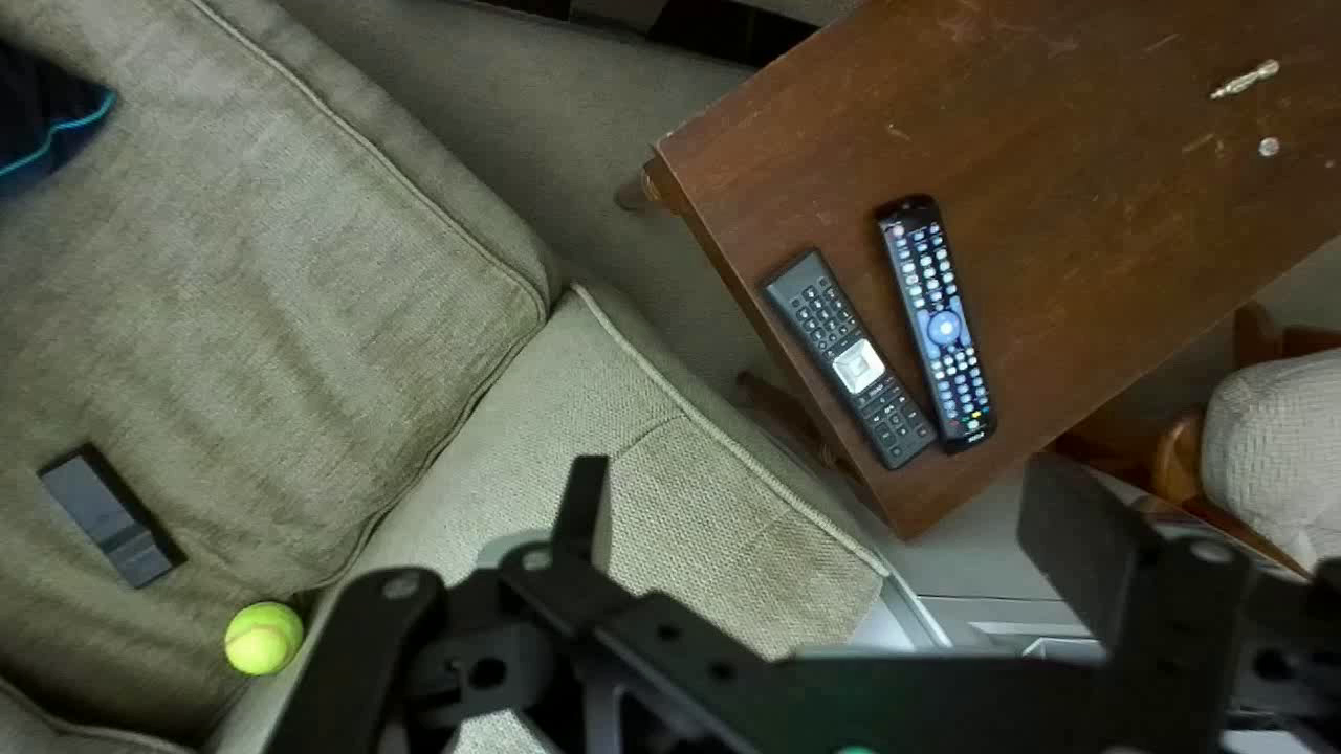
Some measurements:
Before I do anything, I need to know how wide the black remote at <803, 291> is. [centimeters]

4.2 centimeters

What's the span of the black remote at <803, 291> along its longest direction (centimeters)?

18.3 centimeters

